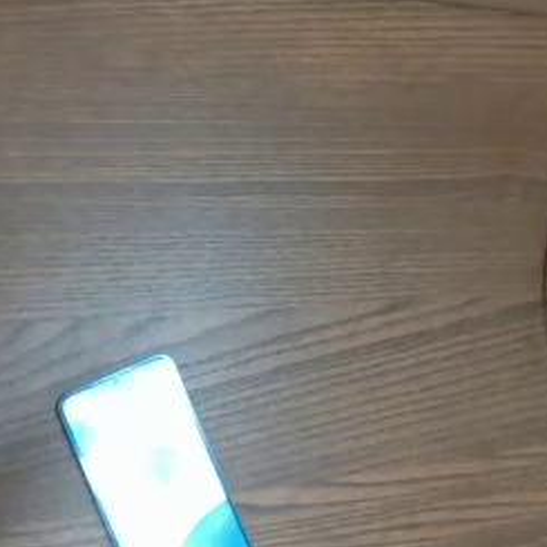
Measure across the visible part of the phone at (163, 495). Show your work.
Physical span ≈ 7.2 cm
Edges: (106, 521), (216, 473)
Apparent span = √((216 - 106)² + (521 - 473)²) = 120 px
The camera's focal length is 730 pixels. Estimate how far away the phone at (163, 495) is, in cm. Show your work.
Distance from the camera = focal length · physical span / apparent span = 730 · 7.2 / 120 = 43.8 cm
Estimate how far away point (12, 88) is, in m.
0.48
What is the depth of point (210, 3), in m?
0.54
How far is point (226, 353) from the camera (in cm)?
49.0
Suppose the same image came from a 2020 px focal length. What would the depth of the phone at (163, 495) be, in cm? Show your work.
Distance from the camera = focal length · physical span / apparent span = 2020 · 7.2 / 120 = 121.2 cm
